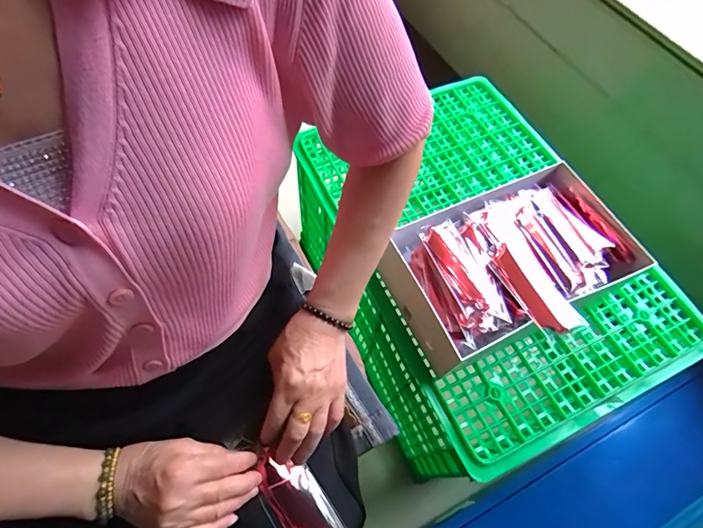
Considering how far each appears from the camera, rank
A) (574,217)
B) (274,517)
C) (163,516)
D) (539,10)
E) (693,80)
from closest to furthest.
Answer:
(163,516), (274,517), (574,217), (693,80), (539,10)

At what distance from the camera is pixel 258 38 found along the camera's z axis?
0.215m

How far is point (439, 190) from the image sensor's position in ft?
2.473

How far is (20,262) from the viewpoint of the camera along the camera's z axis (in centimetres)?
19.3

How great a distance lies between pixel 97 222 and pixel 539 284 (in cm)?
51.3

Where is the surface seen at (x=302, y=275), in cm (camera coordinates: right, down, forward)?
(-6.8, 1.6, 56.3)

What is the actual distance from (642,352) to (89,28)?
742mm

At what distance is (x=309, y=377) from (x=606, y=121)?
3.592 feet

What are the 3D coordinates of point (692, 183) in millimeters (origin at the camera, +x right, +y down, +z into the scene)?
(765, -182, 943)

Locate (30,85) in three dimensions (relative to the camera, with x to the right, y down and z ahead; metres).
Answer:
(-0.136, -0.076, 0.168)

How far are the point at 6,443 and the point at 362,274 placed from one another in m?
0.316

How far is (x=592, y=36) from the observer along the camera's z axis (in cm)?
100.4

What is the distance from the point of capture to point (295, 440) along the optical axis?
0.375m

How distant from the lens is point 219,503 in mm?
355

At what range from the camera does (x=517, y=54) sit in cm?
125.7

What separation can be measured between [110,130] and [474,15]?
1494mm

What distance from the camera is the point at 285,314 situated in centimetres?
47.7

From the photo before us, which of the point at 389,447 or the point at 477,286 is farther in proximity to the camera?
the point at 389,447

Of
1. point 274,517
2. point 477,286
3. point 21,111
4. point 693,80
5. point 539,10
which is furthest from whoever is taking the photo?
point 539,10

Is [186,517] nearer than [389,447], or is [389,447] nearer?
[186,517]

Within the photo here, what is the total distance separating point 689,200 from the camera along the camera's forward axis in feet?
3.166

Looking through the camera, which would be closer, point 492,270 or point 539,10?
point 492,270

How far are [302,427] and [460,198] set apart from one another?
20.38 inches
